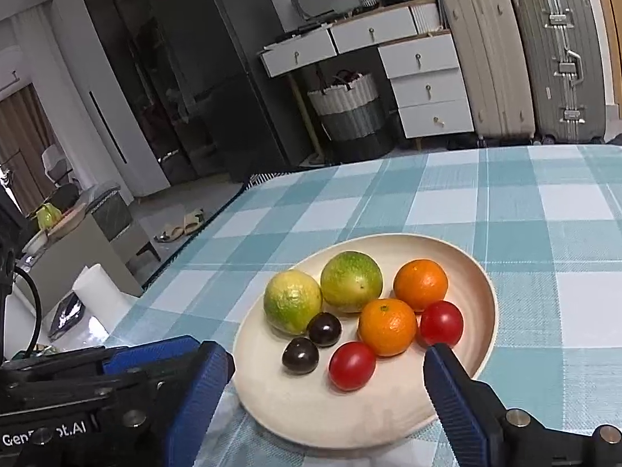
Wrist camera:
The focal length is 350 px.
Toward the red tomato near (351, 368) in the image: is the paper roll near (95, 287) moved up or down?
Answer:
Down
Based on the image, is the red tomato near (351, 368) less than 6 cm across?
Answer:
Yep
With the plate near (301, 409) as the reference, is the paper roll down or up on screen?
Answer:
Up
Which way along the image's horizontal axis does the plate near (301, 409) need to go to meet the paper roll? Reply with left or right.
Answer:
Left
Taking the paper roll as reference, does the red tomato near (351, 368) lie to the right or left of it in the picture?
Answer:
Right
